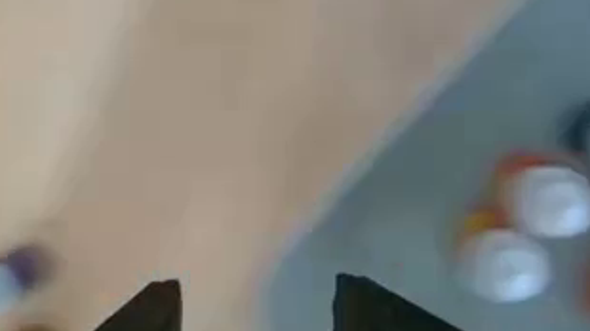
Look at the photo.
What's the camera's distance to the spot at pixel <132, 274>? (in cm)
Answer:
22.3
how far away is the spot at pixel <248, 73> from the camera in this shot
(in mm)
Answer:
206
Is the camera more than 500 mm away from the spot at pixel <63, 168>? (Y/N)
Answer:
N
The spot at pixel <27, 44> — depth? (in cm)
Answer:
21.2
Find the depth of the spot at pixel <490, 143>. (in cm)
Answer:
20.3
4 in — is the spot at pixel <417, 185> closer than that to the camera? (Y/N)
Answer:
N
